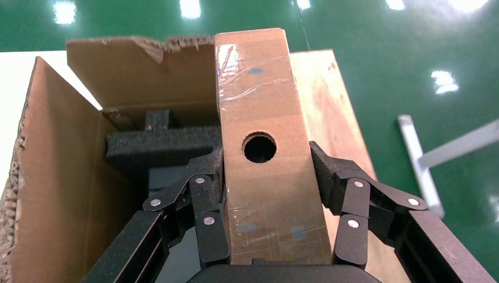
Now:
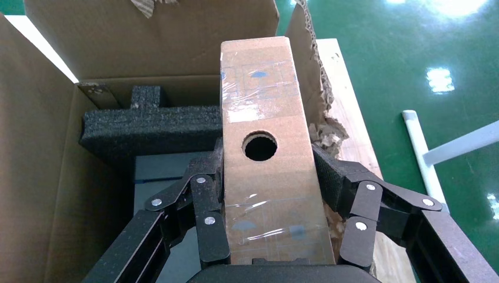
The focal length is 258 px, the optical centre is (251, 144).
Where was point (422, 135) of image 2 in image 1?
[417, 139]
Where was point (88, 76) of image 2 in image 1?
[110, 104]
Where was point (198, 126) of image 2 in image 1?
[201, 144]
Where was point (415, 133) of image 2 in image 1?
[410, 138]
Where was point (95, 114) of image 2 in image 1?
[116, 136]
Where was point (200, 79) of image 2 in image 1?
[202, 103]
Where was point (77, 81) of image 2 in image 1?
[101, 108]
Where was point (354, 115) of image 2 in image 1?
[350, 122]
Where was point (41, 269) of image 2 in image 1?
[79, 262]
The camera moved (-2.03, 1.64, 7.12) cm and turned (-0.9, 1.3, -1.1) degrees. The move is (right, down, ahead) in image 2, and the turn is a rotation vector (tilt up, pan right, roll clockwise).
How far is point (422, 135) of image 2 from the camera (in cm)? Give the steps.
In image 1: (417, 139)
Lens distortion: small
Corrected for the turn = (417, 139) rotated by (0.9, -1.3, 1.1) degrees = (409, 138)
Shift in x = 409 - 422 = -13 px
Pixels from centre = 409 - 251 = 158 px
Depth = (focal length * move right - pixels from centre * move ahead) / shift = (258 * (-2.03) - 158 * 7.12) / (-13) = (-523.74 - 1124.96) / (-13) = -1648.7 / (-13) = 126.8 cm
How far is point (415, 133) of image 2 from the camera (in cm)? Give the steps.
In image 1: (410, 138)
Lens distortion: small
Corrected for the turn = (410, 138) rotated by (0.9, -1.3, 1.1) degrees = (402, 137)
Shift in x = 402 - 415 = -13 px
Pixels from centre = 402 - 251 = 151 px
Depth = (focal length * move right - pixels from centre * move ahead) / shift = (258 * (-2.03) - 151 * 7.12) / (-13) = (-523.74 - 1075.12) / (-13) = -1598.86 / (-13) = 123.0 cm
